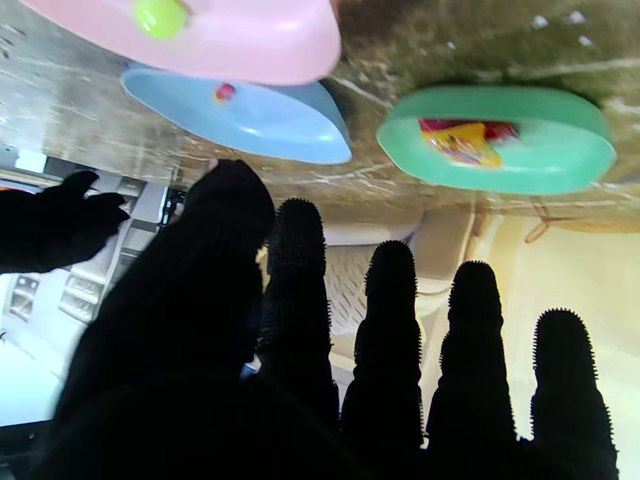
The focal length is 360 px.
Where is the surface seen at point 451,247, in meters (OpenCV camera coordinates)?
(0.178, 0.009, 0.473)

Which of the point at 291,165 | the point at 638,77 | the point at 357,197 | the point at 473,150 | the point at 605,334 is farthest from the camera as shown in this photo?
the point at 357,197

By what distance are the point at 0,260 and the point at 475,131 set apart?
343 millimetres

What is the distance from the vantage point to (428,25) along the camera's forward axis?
146 millimetres

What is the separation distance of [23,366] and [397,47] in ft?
12.65

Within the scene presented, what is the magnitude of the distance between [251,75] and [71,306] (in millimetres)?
2575

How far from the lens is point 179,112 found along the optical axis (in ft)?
0.89

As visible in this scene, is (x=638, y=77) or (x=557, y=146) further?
(x=557, y=146)

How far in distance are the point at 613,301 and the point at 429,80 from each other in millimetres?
313

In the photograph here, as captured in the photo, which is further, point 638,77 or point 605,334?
point 605,334

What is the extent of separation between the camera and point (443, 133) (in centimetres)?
19.9

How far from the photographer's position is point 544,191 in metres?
0.26

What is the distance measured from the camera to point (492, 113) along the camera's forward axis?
15.9cm

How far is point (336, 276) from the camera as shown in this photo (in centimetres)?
63.9

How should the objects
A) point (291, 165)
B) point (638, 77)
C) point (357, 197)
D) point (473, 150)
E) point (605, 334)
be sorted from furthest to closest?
point (357, 197) > point (291, 165) > point (605, 334) > point (473, 150) > point (638, 77)

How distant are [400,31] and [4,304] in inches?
142.91

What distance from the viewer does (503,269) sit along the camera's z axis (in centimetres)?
41.8

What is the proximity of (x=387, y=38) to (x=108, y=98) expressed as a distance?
27.1 cm

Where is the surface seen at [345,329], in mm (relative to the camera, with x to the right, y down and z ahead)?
(42, 142, 579)

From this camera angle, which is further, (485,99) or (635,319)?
(635,319)

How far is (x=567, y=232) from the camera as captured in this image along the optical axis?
0.38 meters

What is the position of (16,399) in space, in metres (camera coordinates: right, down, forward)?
(-2.366, 1.255, 3.100)

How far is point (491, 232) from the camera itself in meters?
0.44
